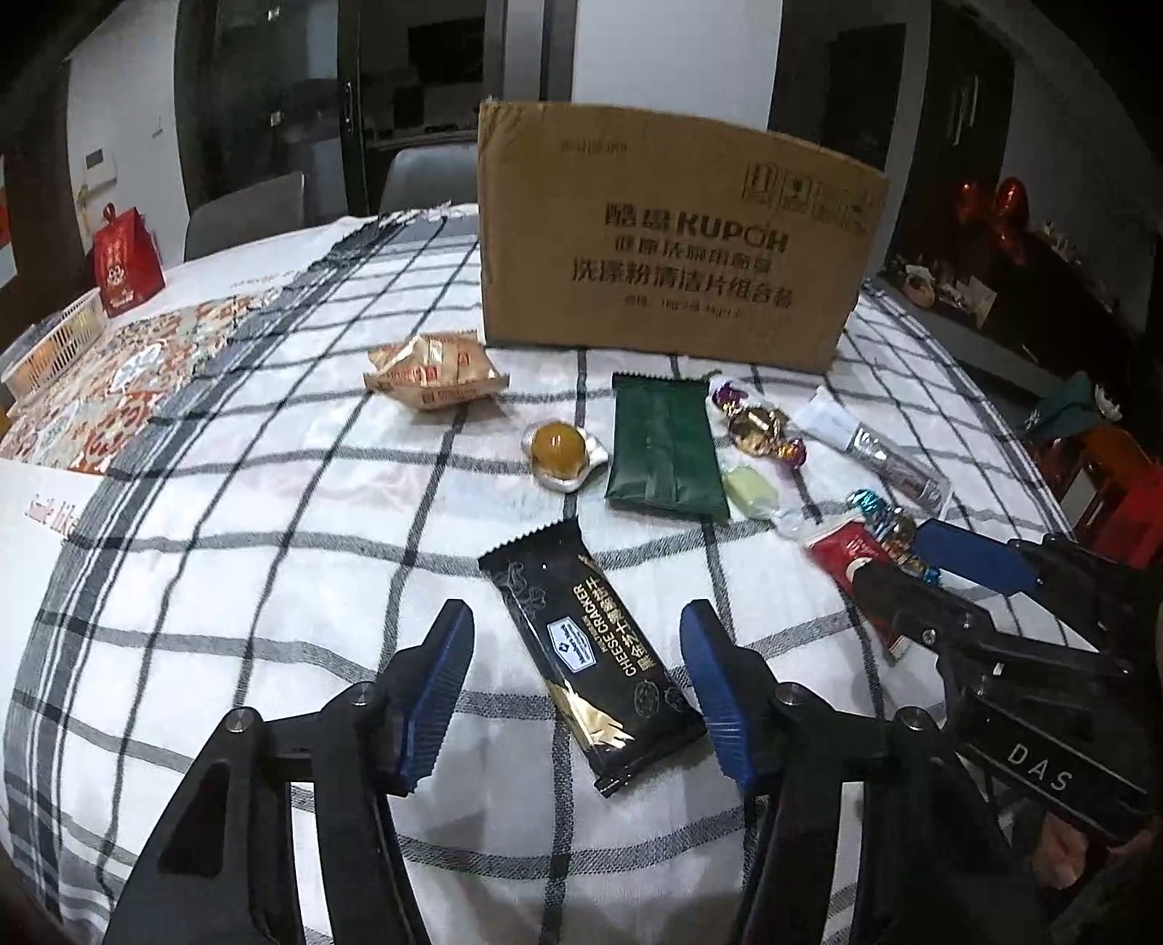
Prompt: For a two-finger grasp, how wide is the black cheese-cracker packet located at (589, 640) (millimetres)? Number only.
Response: 35

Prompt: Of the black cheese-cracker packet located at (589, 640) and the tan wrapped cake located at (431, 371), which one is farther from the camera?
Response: tan wrapped cake

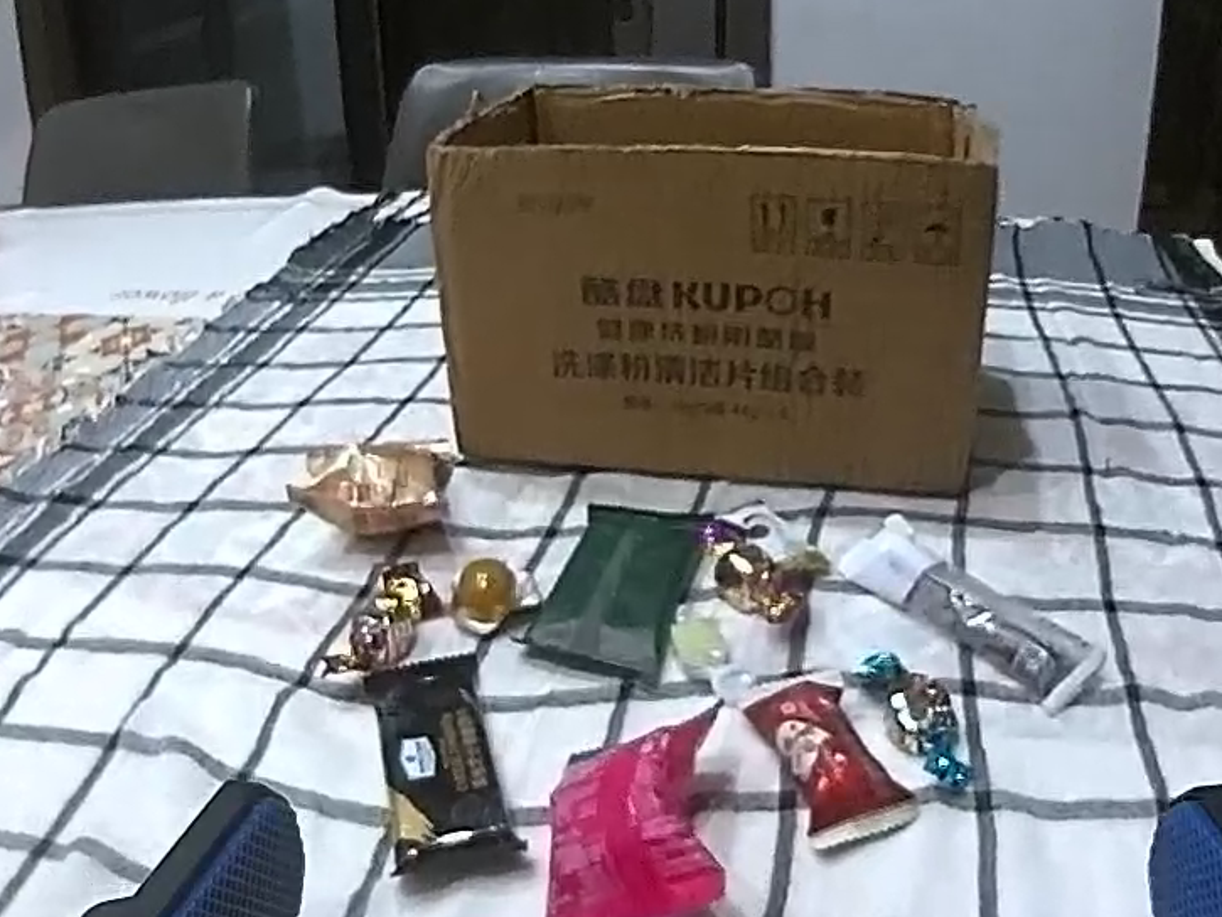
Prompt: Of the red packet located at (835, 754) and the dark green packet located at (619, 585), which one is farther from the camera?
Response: dark green packet

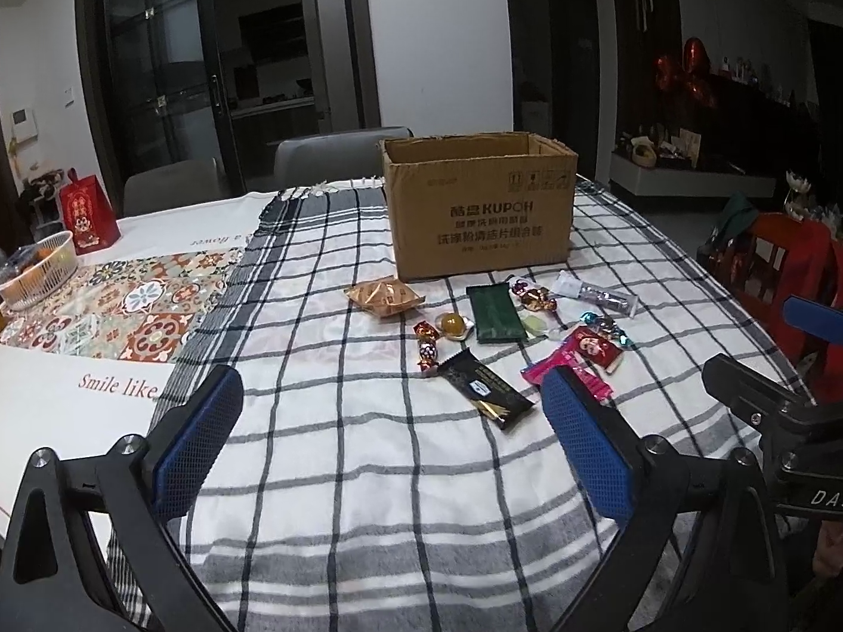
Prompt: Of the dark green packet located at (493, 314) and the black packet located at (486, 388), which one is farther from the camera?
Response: dark green packet

